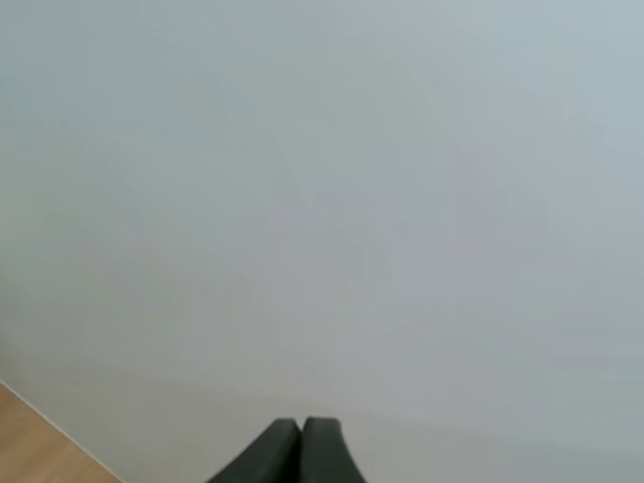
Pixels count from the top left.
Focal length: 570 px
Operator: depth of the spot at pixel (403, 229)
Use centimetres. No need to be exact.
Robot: 36 centimetres or so.
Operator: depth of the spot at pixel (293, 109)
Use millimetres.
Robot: Depth: 366 millimetres.
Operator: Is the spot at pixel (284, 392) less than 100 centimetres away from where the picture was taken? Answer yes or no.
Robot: yes
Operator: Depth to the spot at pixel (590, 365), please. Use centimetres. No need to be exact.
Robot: Its depth is about 34 centimetres.
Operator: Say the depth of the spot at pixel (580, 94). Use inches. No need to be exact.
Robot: I'd estimate 11 inches.
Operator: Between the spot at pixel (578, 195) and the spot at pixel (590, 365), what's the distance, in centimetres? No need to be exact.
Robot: Estimated: 11 centimetres.
